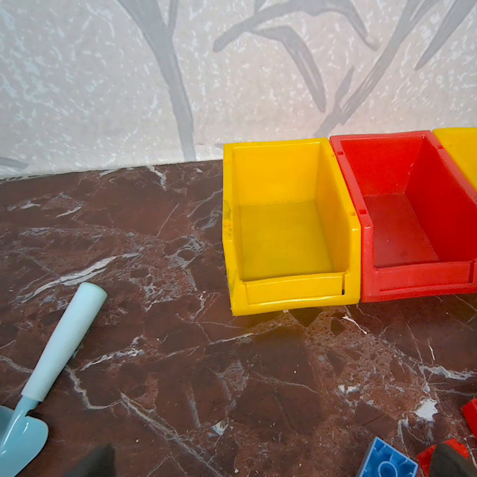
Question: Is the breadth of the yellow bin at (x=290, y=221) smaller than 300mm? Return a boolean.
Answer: true

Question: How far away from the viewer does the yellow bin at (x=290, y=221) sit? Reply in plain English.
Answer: Along the camera's viewing axis, the yellow bin at (x=290, y=221) is 39.4cm out.

